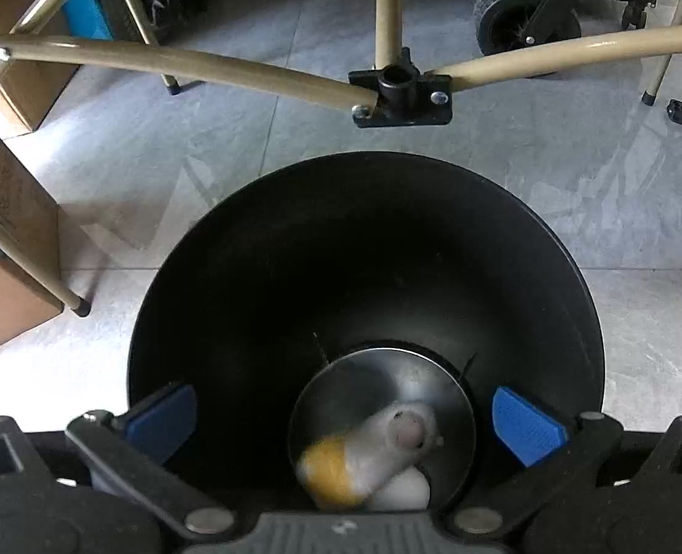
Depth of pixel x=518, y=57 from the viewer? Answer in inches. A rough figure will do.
Maybe 7in.

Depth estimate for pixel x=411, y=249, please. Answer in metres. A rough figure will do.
I'd say 0.29m.

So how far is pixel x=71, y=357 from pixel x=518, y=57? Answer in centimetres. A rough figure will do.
Straight line: 57cm.

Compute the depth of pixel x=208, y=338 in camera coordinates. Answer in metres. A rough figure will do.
About 0.26m.

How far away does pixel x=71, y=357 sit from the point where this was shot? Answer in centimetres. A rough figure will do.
The camera is 51cm from pixel x=71, y=357.

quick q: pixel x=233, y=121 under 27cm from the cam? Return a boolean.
false

